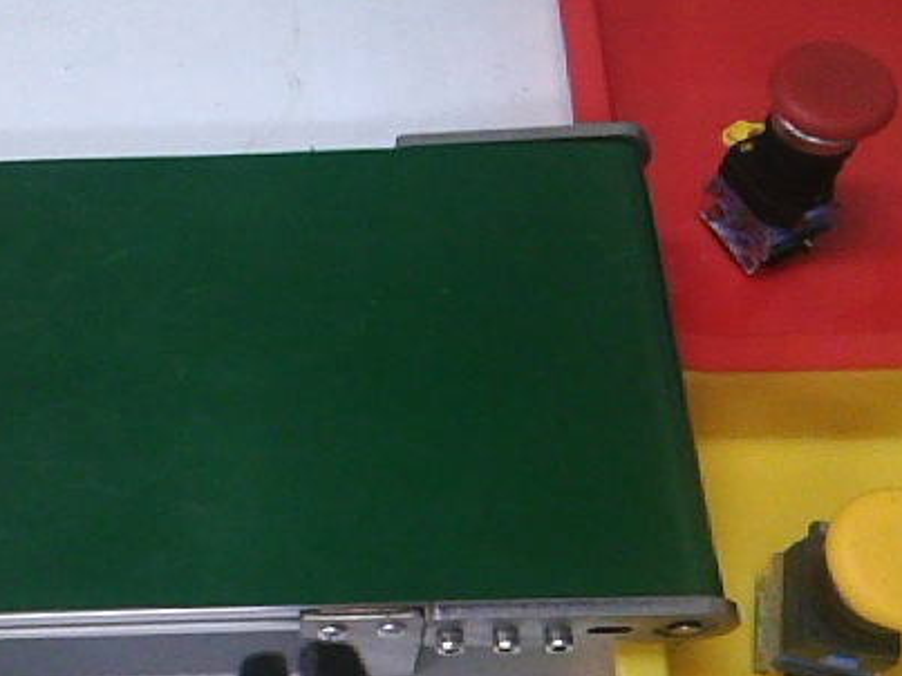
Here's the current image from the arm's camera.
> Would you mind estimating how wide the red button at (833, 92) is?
About 1.4 in.
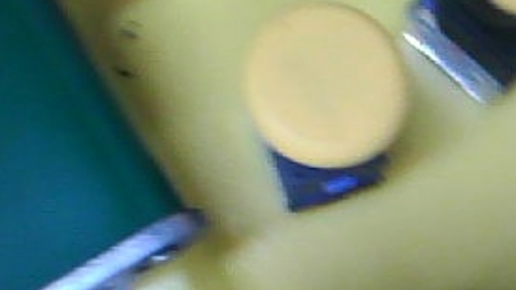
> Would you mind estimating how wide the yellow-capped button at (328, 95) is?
About 1.4 in.
